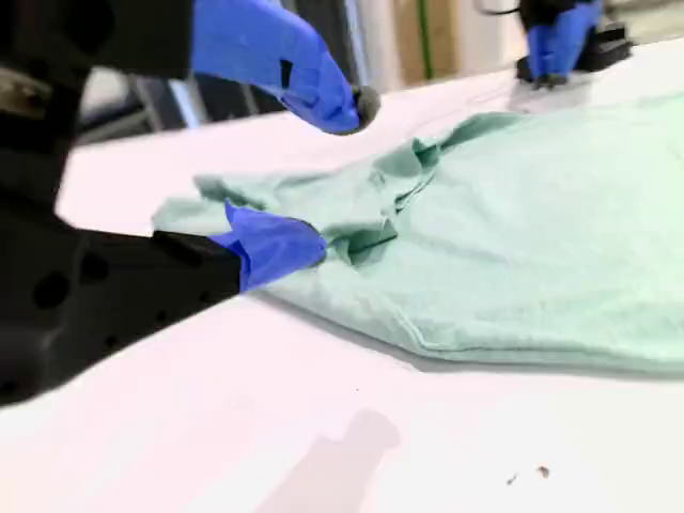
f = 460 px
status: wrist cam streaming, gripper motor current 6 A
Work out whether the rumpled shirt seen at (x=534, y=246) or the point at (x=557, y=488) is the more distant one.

rumpled shirt seen at (x=534, y=246)

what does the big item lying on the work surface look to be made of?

soft fabric

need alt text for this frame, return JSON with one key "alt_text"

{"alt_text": "Blue-tipped black gripper beside a crumpled pale green cloth on a white surface"}

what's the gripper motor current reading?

6 A

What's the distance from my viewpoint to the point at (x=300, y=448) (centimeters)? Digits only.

12.7

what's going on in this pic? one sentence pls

A black gripper with blue fingertips is open at the edge of a wrinkled light green garment on a white tabletop, with another blue and black device blurred in the background.

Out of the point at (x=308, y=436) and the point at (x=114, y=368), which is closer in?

point at (x=308, y=436)

